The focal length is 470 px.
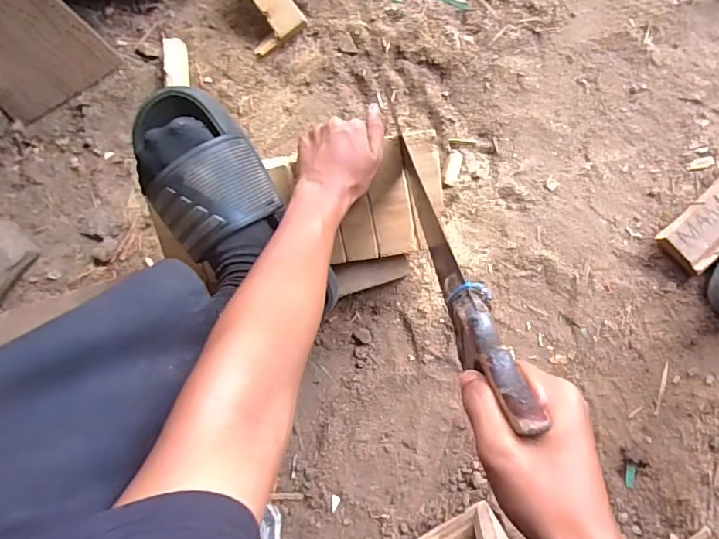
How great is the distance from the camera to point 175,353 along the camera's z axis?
323 millimetres

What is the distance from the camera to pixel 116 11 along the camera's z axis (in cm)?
71.1

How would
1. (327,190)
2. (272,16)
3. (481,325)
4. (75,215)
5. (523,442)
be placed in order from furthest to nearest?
(75,215) > (272,16) > (327,190) > (481,325) > (523,442)

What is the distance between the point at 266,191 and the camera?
46.0 cm

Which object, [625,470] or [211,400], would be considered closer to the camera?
[211,400]

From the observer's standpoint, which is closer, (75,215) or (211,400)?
(211,400)

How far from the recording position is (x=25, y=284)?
2.299 feet

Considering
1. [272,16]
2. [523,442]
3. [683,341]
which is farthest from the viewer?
[272,16]

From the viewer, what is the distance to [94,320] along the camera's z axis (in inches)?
11.49

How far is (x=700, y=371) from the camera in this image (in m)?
0.534

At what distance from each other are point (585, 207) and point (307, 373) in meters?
0.416

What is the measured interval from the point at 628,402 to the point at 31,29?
877 millimetres

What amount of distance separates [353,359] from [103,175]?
17.38 inches

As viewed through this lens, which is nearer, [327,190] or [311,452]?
[327,190]

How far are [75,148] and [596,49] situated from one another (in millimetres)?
741

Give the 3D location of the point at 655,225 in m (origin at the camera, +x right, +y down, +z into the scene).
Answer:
(0.373, -0.056, 0.555)

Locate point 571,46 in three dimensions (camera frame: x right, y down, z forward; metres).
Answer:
(0.285, -0.299, 0.593)

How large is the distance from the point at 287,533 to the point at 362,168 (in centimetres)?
45.9

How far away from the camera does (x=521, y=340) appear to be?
1.910 ft

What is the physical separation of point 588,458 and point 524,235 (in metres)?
0.383

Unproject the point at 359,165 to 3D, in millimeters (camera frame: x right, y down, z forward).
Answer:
(2, -102, 459)

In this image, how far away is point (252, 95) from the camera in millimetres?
674

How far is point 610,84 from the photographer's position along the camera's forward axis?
1.906 ft
